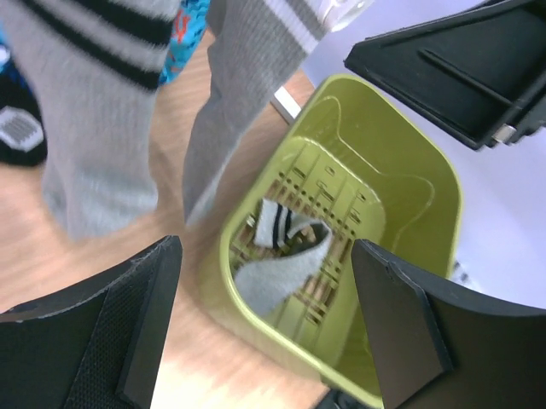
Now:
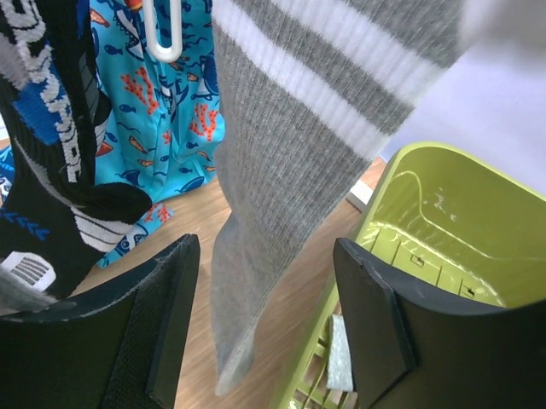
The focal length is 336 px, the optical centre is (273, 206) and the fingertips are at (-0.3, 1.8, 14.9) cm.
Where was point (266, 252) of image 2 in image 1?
[244, 109]
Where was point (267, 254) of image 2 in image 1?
[245, 110]
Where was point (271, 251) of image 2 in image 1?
[248, 108]
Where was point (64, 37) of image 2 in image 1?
out of view
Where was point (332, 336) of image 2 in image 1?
[260, 212]
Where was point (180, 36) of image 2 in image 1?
out of view
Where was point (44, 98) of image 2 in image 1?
out of view
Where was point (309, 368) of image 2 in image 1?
[242, 233]
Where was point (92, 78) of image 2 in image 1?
out of view
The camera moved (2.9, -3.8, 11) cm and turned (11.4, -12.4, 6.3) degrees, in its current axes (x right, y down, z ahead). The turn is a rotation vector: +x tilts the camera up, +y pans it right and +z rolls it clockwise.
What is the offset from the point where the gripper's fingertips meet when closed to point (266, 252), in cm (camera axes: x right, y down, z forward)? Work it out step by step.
Same point in image 1: (244, 109)
Lens distortion: small
Corrected for the turn = (244, 109) rotated by (-11.4, 12.4, -6.3) degrees = (310, 178)
Shift in y = 178 - 252 = -74 px
Pixels from centre = 178 - 206 = -28 px
Depth = (focal length * move down - pixels from centre * move ahead) / shift = (336 * (-3.8) - (-28) * 11) / (-74) = (-1276.8 - (-308)) / (-74) = -968.8 / (-74) = 13.1 cm
Right of the camera = (x - centre x) * depth / focal length = (266 - 273) * 13.1 / 336 = -0.3 cm
Down from the camera = (y - centre y) * depth / focal length = (252 - 206) * 13.1 / 336 = 1.8 cm
From the fingertips = (right, down, depth) - fingertips = (-0.3, 1.8, 13.1) - (-0.3, 1.8, 14.9) = (0.0, 0.0, -1.8) cm
If I closed now, would that point be between the fingertips? maybe
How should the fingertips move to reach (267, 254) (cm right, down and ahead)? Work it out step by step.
Same point in image 1: (245, 110)
Lens distortion: small
Corrected for the turn = (245, 110) rotated by (-11.4, 12.4, -6.3) degrees = (311, 179)
Shift in y = 179 - 254 = -75 px
Pixels from centre = 179 - 206 = -27 px
Depth = (focal length * move down - pixels from centre * move ahead) / shift = (336 * (-3.8) - (-27) * 11) / (-75) = (-1276.8 - (-297)) / (-75) = -979.8 / (-75) = 13.1 cm
Right of the camera = (x - centre x) * depth / focal length = (267 - 273) * 13.1 / 336 = -0.2 cm
Down from the camera = (y - centre y) * depth / focal length = (254 - 206) * 13.1 / 336 = 1.9 cm
From the fingertips = (right, down, depth) - fingertips = (-0.2, 1.9, 13.1) - (-0.3, 1.8, 14.9) = (0.1, 0.1, -1.8) cm
If I closed now, would that point be between the fingertips? maybe
